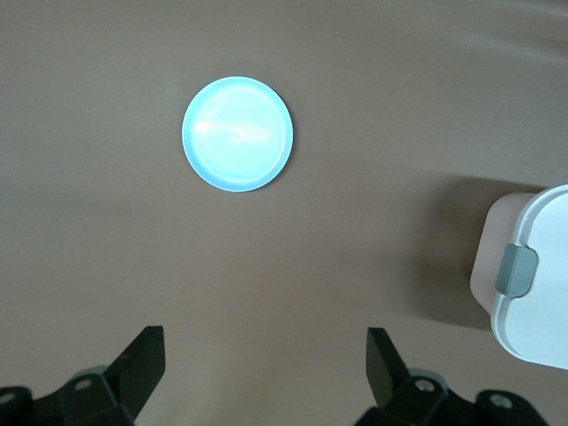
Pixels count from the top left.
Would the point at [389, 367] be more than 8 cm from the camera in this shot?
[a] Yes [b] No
a

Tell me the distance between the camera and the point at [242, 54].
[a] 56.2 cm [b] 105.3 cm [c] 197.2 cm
a

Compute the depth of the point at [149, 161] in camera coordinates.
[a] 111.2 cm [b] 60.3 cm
b

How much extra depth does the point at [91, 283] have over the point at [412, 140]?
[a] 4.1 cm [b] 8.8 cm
b

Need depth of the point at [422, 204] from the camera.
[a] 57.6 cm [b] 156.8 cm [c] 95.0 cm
a

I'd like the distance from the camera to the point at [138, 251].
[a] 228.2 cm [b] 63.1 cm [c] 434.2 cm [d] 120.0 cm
b

